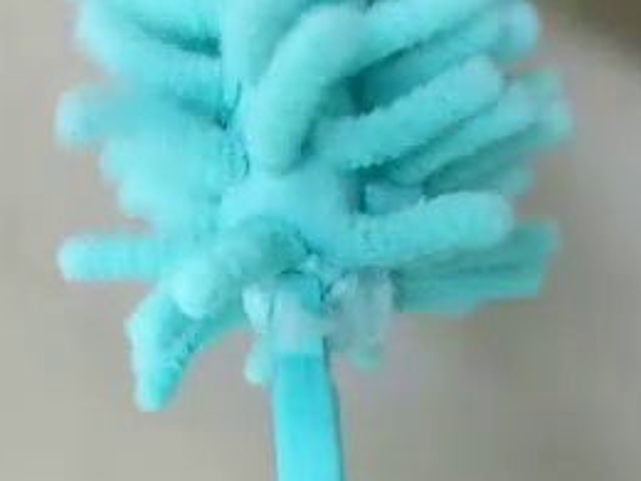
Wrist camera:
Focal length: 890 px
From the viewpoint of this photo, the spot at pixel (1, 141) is 0.422 m away.
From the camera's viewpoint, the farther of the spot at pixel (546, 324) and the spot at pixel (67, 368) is the spot at pixel (67, 368).
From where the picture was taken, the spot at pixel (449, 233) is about 0.131 m away.
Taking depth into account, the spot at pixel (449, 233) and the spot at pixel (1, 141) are 0.345 m apart.
